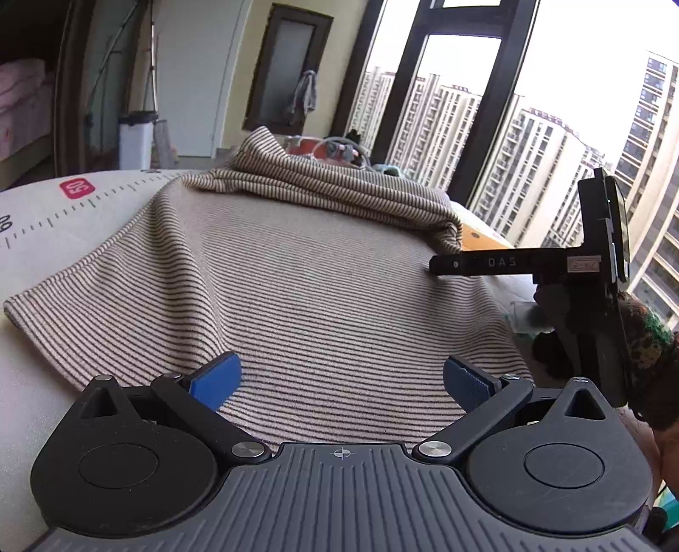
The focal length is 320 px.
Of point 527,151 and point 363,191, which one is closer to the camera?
point 363,191

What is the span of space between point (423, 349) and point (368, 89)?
2218 millimetres

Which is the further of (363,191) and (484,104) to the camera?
(484,104)

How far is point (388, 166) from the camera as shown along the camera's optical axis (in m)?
1.632

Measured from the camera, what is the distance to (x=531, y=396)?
0.082 meters

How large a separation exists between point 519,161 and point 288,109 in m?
1.683

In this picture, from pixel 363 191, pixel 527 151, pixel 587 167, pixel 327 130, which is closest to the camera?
pixel 363 191

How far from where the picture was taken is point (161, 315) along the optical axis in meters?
0.159

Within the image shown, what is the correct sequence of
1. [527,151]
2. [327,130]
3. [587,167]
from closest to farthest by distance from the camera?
1. [587,167]
2. [527,151]
3. [327,130]

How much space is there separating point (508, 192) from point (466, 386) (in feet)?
3.671

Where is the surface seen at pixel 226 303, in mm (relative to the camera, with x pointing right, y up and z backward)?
(-71, -14, -187)

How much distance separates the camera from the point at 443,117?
128.0cm

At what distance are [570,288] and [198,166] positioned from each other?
211.6cm

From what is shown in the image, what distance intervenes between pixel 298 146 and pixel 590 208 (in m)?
1.564

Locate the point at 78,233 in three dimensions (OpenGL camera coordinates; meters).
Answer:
(-0.215, 0.038, -0.191)

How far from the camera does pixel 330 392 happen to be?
0.155 meters

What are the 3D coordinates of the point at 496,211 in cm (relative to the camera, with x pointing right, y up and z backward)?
(57.7, 25.7, -106.6)

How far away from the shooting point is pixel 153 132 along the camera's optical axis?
1.444 m

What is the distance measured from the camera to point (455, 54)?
115.4 centimetres

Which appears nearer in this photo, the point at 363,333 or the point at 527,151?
the point at 363,333

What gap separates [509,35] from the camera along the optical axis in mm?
773

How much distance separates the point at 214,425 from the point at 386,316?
0.163 metres

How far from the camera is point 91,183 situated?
0.856ft
